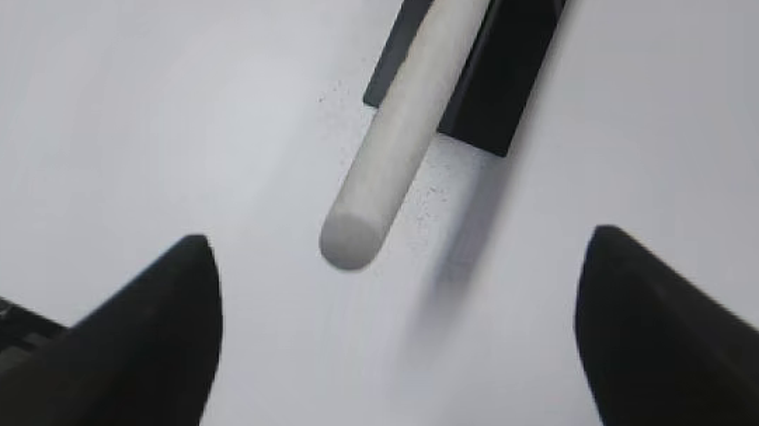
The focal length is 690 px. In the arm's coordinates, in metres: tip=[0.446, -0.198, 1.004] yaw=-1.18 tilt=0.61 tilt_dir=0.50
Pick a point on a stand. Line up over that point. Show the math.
Stand: pixel (540, 14)
Going straight down, the gripper lands at: (428, 272)
Gap right in the image ≈ 0.059 m
Gap up in the image ≈ 0.128 m
Image right, in the arm's axes = (cos(yaw), sin(yaw)) = (cos(-1.18), sin(-1.18)) = (0.381, -0.925)
Image up, in the arm's axes = (-sin(yaw), cos(yaw)) = (0.925, 0.381)
Move = gap right · image right + gap up · image up = 0.059 · (0.381, -0.925) + 0.128 · (0.925, 0.381) = (0.141, -0.006) m
Target = tip + move = (0.446, -0.198) + (0.141, -0.006) = (0.587, -0.204) m
Distance to move = √(0.141² + (-0.006)²) = 0.141 m
Lined up to begin with (within 0.02 m)? 0.141 ≥ 0.02, so no
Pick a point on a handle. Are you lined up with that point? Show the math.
Handle: pixel (420, 98)
Going straight down, the gripper lands at: (428, 272)
Gap right in the image ≈ 0.001 m
Gap up in the image ≈ 0.053 m
Image right, in the arm's axes = (cos(yaw), sin(yaw)) = (cos(-1.18), sin(-1.18)) = (0.381, -0.925)
Image up, in the arm's axes = (-sin(yaw), cos(yaw)) = (0.925, 0.381)
Move = gap right · image right + gap up · image up = 0.001 · (0.381, -0.925) + 0.053 · (0.925, 0.381) = (0.049, 0.019) m
Target = tip + move = (0.446, -0.198) + (0.049, 0.019) = (0.495, -0.179) m
Distance to move = √(0.049² + 0.019²) = 0.053 m
Lined up (within 0.02 m)? 0.053 ≥ 0.02, so no
